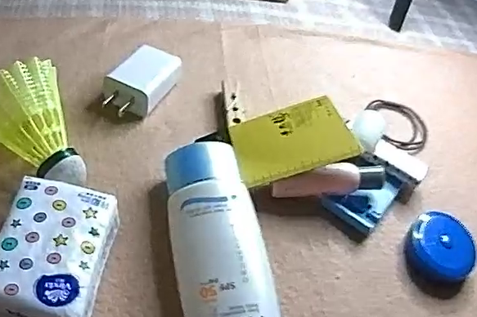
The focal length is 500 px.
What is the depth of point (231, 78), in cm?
37.3
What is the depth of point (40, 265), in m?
0.232
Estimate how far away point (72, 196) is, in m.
0.259
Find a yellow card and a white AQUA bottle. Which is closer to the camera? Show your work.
Yellow card: pixel (304, 136), depth ≈ 29.8 cm
White AQUA bottle: pixel (222, 272), depth ≈ 24.1 cm
Compare the depths: 24.1 < 29.8
Closer to the camera: white AQUA bottle
